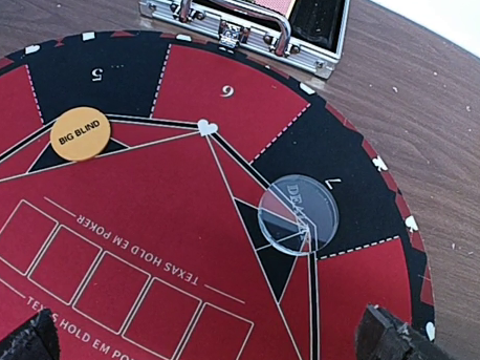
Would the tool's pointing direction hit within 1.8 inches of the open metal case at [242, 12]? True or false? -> False
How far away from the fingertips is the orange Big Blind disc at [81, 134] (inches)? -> Roughly 8.2 inches.
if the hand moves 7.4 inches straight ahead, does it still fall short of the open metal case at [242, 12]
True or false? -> True
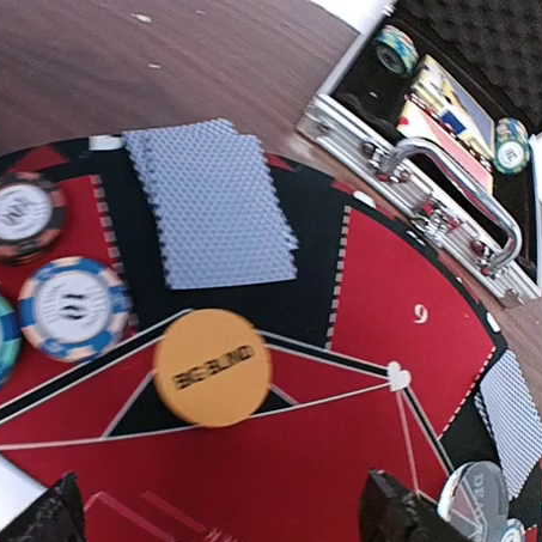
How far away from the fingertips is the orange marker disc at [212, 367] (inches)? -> Roughly 2.8 inches.
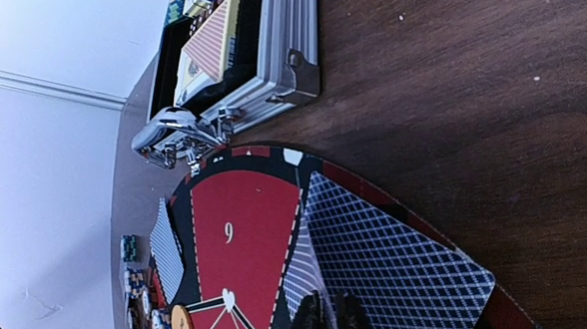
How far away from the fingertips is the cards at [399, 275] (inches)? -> Roughly 1.0 inches.
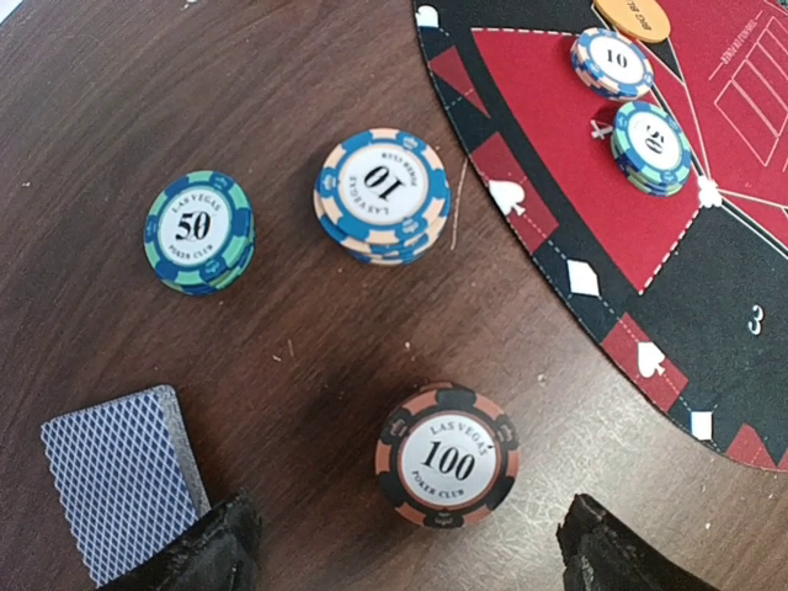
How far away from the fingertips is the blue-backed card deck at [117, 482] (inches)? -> Roughly 4.1 inches.
